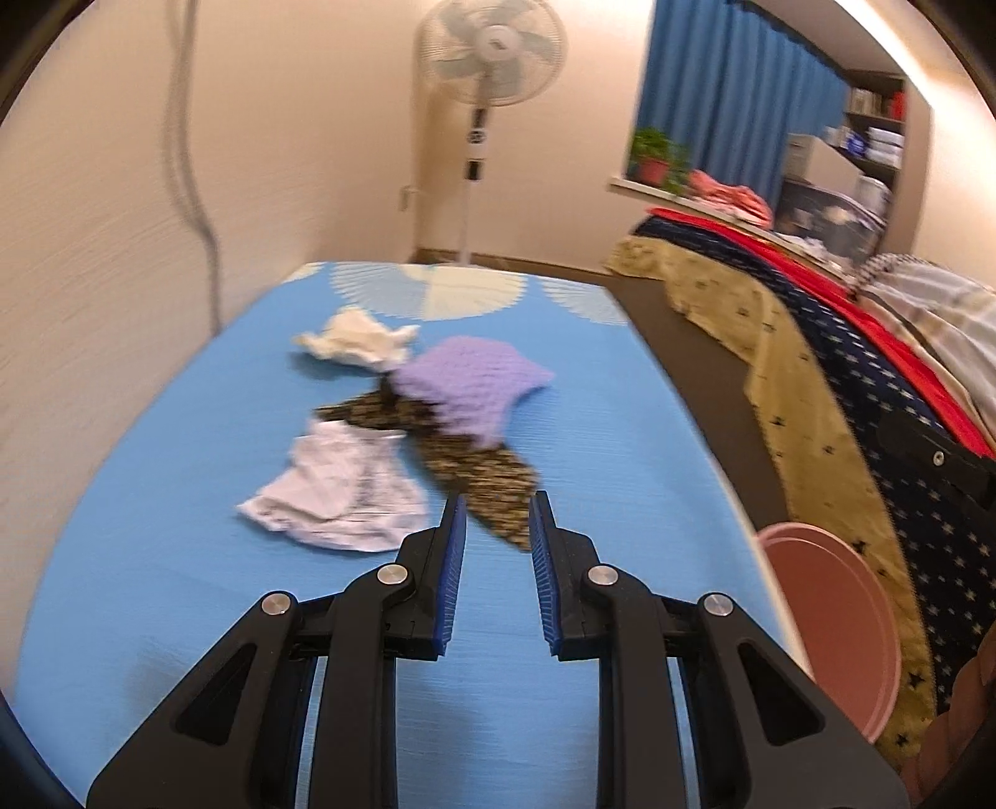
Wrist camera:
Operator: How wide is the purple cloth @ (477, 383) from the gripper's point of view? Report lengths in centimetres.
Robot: 7.1
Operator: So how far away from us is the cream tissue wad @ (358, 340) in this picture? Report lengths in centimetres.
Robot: 30.6
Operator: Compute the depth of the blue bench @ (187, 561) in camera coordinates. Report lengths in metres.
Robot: 0.148
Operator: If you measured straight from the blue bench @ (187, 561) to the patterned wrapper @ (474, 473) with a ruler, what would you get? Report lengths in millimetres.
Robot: 185
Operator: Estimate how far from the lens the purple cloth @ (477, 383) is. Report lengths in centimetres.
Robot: 24.3
